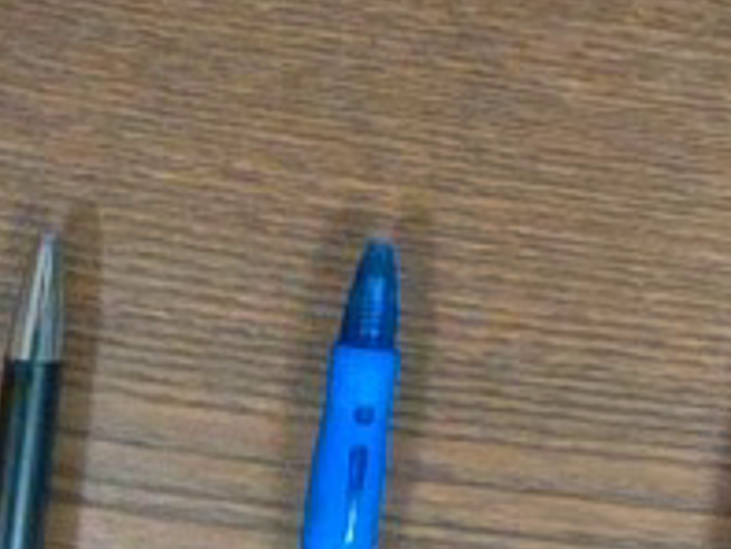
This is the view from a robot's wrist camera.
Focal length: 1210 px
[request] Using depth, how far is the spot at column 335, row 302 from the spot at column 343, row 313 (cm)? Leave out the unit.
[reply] 0.6
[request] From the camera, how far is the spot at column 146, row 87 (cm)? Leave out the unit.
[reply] 20.3
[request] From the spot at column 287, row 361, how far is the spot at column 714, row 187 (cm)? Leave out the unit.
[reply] 7.6
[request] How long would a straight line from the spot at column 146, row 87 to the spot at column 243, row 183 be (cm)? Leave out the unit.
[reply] 2.2
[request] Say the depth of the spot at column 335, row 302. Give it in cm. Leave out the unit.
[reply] 20.1
